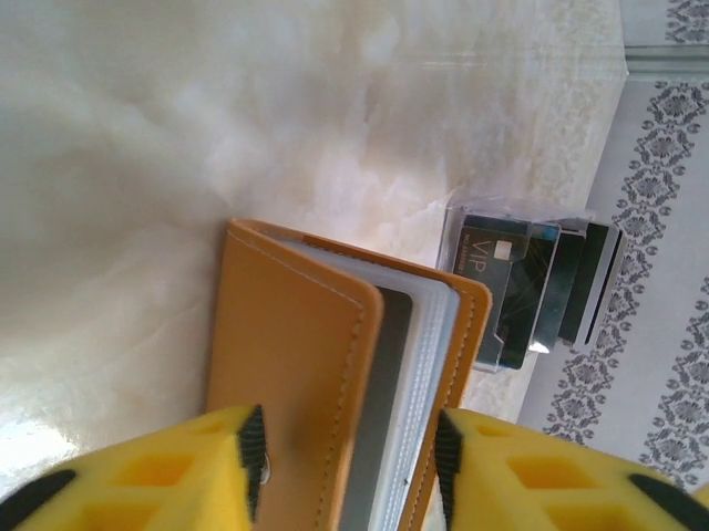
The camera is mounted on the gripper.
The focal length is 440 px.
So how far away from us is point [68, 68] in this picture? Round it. 9 centimeters
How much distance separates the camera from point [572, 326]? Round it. 30 centimeters
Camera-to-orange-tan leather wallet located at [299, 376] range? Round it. 10 centimeters
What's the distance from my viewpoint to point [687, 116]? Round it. 62 centimeters
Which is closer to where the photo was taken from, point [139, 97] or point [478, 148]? point [139, 97]
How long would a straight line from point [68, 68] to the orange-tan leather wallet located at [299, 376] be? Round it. 8 centimeters
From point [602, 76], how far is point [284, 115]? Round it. 51 centimeters
